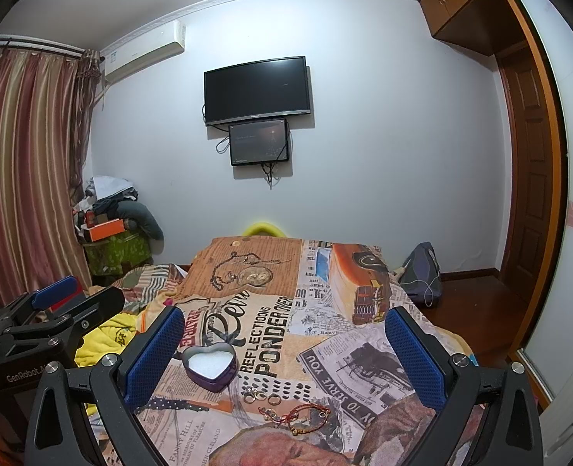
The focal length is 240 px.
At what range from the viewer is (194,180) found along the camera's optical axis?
1690 mm

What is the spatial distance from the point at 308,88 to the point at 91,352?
5.726ft

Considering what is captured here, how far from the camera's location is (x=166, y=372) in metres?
0.356

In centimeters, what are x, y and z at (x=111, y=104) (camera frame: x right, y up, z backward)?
(-164.6, 124.9, -157.0)

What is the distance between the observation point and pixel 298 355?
414 millimetres

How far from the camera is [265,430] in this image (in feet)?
0.853

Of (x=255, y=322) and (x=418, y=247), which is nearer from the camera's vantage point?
(x=255, y=322)

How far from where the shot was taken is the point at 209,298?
0.727m

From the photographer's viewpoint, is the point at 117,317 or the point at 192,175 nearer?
the point at 117,317

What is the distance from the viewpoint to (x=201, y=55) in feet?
4.654

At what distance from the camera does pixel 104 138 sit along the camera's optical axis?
1.658 metres

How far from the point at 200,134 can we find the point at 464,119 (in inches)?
80.49

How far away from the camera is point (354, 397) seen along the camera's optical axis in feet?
1.004

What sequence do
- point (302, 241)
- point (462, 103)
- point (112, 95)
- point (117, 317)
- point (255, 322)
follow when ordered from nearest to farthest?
1. point (255, 322)
2. point (117, 317)
3. point (302, 241)
4. point (462, 103)
5. point (112, 95)

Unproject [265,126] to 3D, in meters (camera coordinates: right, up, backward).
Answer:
(-0.137, 0.703, -1.470)

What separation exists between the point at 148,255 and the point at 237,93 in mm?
1476

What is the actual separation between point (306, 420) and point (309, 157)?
1520 millimetres

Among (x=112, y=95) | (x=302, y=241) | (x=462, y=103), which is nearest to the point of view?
(x=302, y=241)

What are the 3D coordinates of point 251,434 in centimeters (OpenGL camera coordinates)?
(-4.9, -28.8, -24.9)

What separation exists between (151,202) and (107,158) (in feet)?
2.361

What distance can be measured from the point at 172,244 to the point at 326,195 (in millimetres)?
1306

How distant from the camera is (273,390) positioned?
34.7 cm

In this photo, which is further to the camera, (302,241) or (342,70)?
(342,70)
